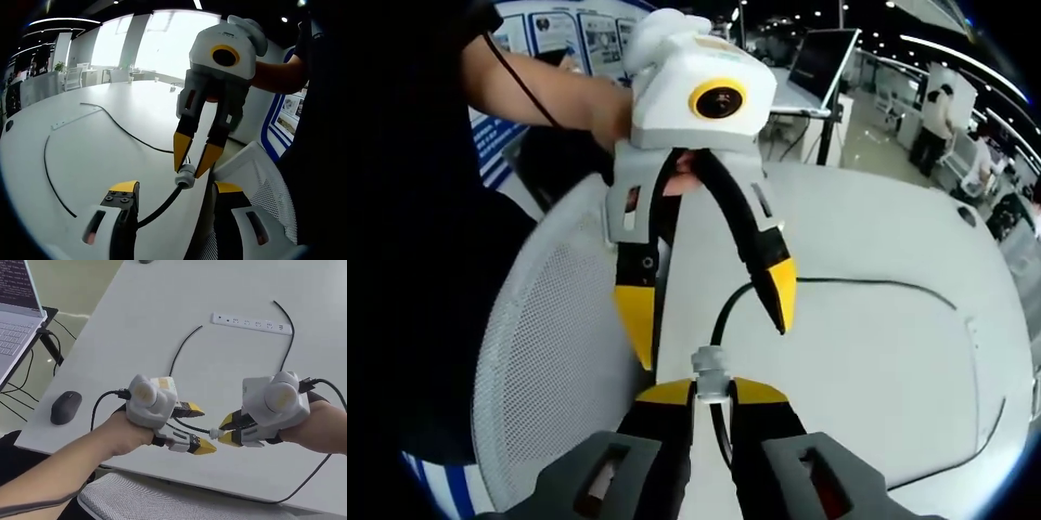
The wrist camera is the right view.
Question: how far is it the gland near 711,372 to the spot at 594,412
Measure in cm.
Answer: Just about 19cm.

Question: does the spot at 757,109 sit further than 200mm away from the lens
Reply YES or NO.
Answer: NO.

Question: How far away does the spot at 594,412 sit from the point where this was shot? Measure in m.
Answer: Looks like 0.21m.

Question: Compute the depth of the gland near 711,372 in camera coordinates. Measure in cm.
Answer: The camera is 11cm from the gland near 711,372.

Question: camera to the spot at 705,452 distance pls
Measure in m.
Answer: That's 0.19m.

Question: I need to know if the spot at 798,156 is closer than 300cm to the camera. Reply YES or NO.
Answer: YES.

